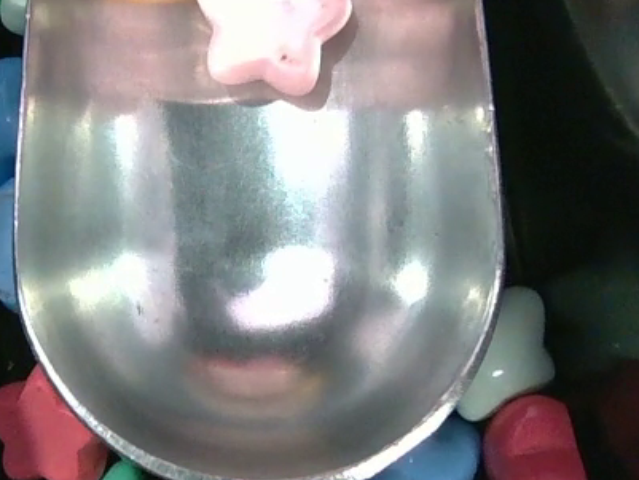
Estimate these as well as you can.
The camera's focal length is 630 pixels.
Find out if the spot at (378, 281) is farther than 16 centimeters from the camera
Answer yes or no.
No.
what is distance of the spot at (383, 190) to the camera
9.1 centimeters.
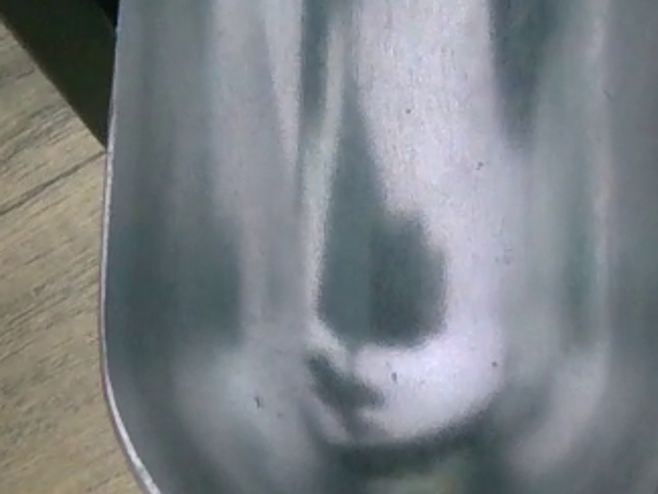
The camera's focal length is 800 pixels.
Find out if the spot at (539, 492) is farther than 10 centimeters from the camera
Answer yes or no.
No.
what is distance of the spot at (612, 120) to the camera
8.7 centimeters.
